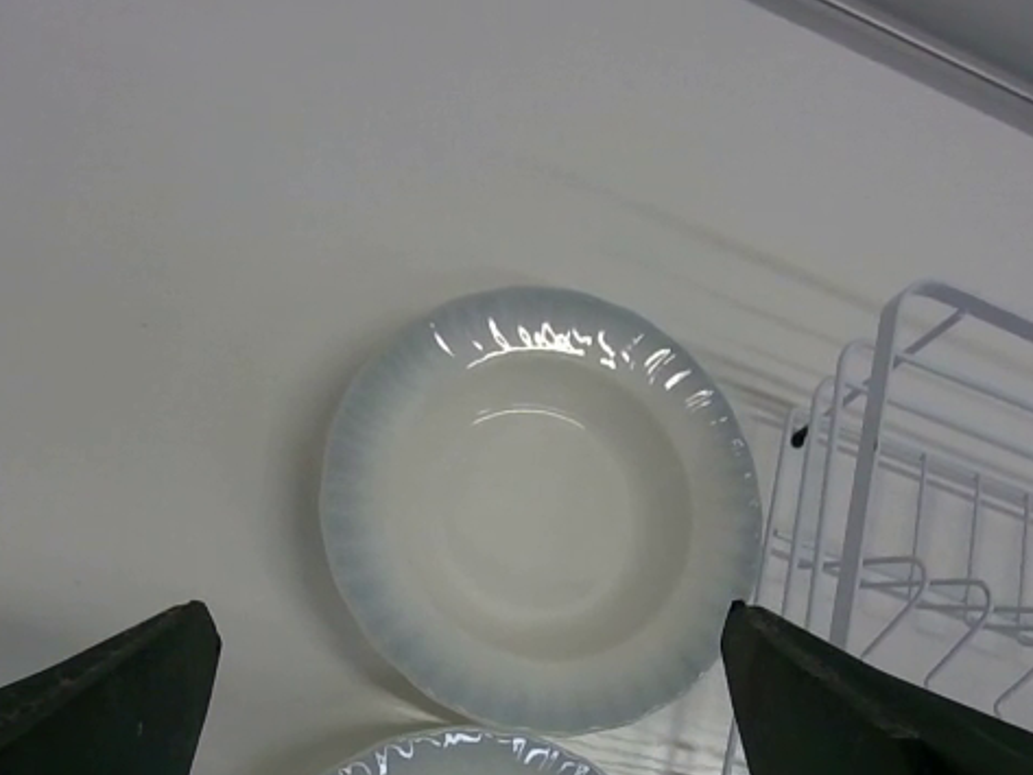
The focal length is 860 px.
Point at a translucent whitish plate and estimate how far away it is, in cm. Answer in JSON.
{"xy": [542, 516], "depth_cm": 36.1}
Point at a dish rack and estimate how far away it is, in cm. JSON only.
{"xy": [979, 531], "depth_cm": 42.4}
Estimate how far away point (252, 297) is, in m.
0.36
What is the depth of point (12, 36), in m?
0.36
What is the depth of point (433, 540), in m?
0.34
